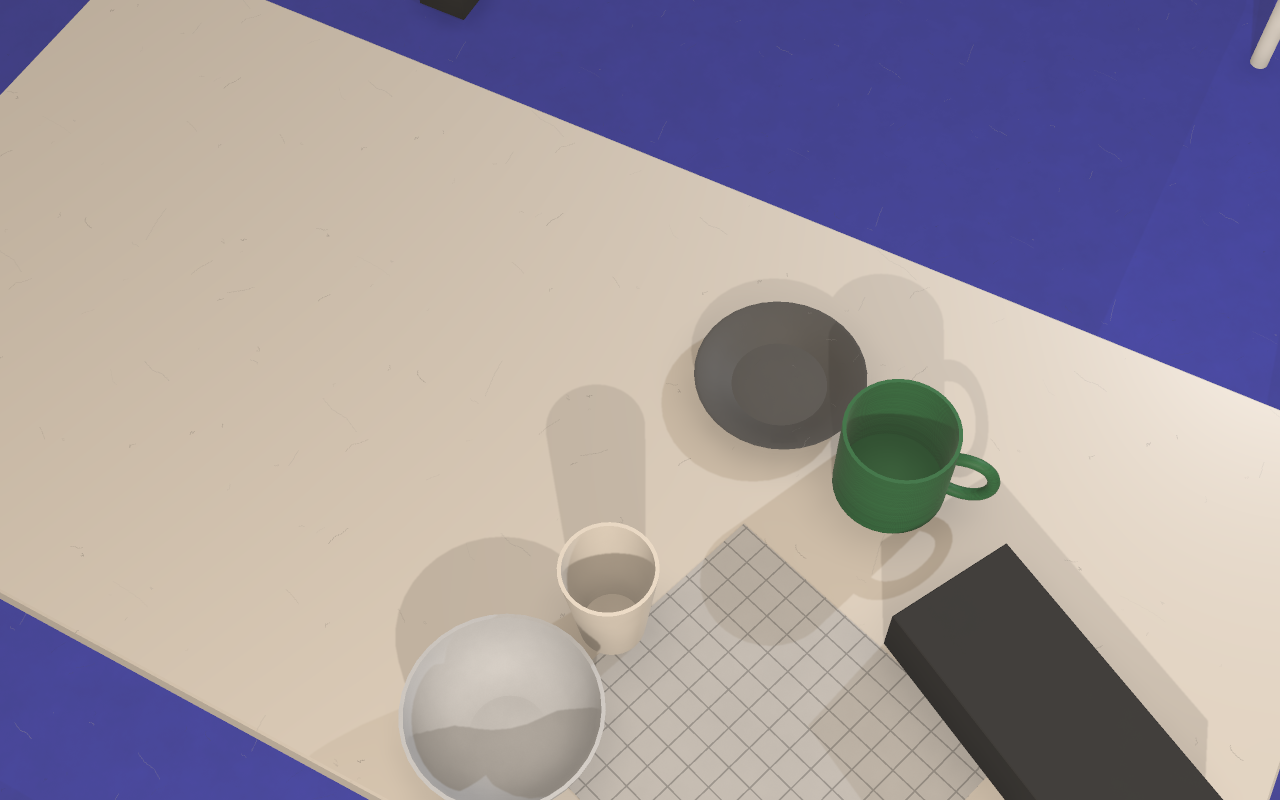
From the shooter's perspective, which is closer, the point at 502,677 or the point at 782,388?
the point at 502,677

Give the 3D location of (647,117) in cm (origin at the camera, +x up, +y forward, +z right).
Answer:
(45.2, 253.1, 1.2)

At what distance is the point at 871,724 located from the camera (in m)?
1.17

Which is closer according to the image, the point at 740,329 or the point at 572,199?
the point at 740,329

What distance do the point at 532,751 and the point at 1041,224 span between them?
59.93 inches

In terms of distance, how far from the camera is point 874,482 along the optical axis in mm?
1191

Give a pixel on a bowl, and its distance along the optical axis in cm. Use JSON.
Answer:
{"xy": [502, 710], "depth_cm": 118.0}

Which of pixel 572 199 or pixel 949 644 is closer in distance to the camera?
pixel 949 644

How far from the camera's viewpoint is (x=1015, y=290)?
2352 millimetres

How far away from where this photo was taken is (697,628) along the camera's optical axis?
3.986 ft

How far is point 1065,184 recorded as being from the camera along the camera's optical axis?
8.041 ft

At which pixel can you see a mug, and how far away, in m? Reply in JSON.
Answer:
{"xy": [902, 448], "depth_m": 1.288}

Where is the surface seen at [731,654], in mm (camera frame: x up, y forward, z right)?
(-194, 1204, 70)

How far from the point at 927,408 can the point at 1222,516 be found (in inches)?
9.96

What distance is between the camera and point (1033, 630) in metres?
1.15

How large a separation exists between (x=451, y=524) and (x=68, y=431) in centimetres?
33.5

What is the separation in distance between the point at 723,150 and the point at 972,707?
4.938 ft

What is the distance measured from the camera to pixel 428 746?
1.15 m

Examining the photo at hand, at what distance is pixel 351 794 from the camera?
78.08 inches
